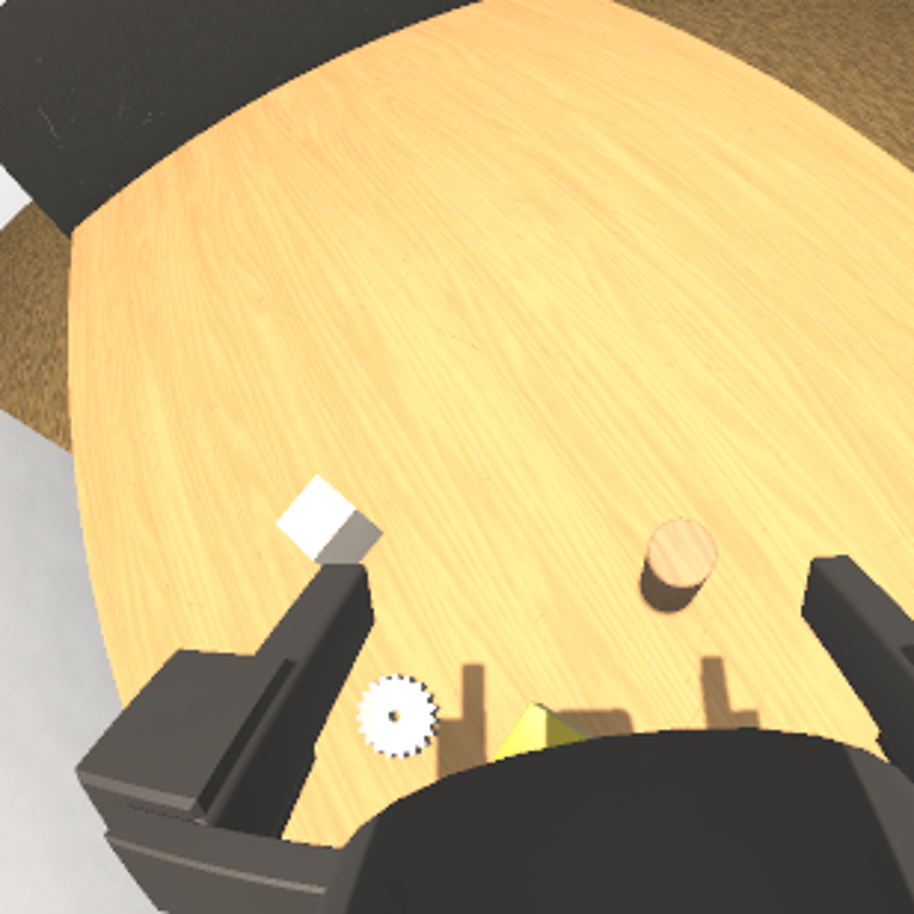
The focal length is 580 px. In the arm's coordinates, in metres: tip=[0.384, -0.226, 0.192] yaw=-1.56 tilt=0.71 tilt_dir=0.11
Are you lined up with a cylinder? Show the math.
Cylinder: at (678, 565)
Where the gripper would land if lowered vertically: (602, 663)
Offset right in the picture ≈ 0.030 m
Offset up in the picture ≈ 0.031 m
Picture right, in the arm's axes = (cos(yaw), sin(yaw)) = (cos(-1.56), sin(-1.56)) = (0.011, -1.000)
Picture up, in the arm's axes = (-sin(yaw), cos(yaw)) = (1.000, 0.011)
Move = offset right × picture right + offset up × picture up = 0.030 × (0.011, -1.000) + 0.031 × (1.000, 0.011) = (0.031, -0.030) m
Goal = tip + move = (0.384, -0.226) + (0.031, -0.030) = (0.415, -0.256) m
Length of the move = √(0.031² + (-0.030)²) = 0.043 m
Lined up (within 0.02 m)? 0.043 ≥ 0.02, so no
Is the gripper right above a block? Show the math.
Block: at (327, 526)
Where the gripper would land if lowered vertically: (602, 663)
Offset right in the picture ≈ -0.121 m
Offset up in the picture ≈ 0.059 m
Picture right, in the arm's axes = (cos(yaw), sin(yaw)) = (cos(-1.56), sin(-1.56)) = (0.011, -1.000)
Picture up, in the arm's axes = (-sin(yaw), cos(yaw)) = (1.000, 0.011)
Move = offset right × picture right + offset up × picture up = -0.121 × (0.011, -1.000) + 0.059 × (1.000, 0.011) = (0.058, 0.122) m
Goal = tip + move = (0.384, -0.226) + (0.058, 0.122) = (0.442, -0.104) m
Length of the move = √(0.058² + 0.122²) = 0.135 m
Lined up (within 0.02 m)? 0.135 ≥ 0.02, so no
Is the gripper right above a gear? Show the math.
Gear: at (411, 710)
Where the gripper would land if lowered vertically: (602, 663)
Offset right in the picture ≈ -0.086 m
Offset up in the picture ≈ -0.022 m
Picture right, in the arm's axes = (cos(yaw), sin(yaw)) = (cos(-1.56), sin(-1.56)) = (0.011, -1.000)
Picture up, in the arm's axes = (-sin(yaw), cos(yaw)) = (1.000, 0.011)
Move = offset right × picture right + offset up × picture up = -0.086 × (0.011, -1.000) + (-0.022) × (1.000, 0.011) = (-0.023, 0.086) m
Goal = tip + move = (0.384, -0.226) + (-0.023, 0.086) = (0.361, -0.140) m
Length of the move = √((-0.023)² + 0.086²) = 0.089 m
Lined up (within 0.02 m)? 0.089 ≥ 0.02, so no
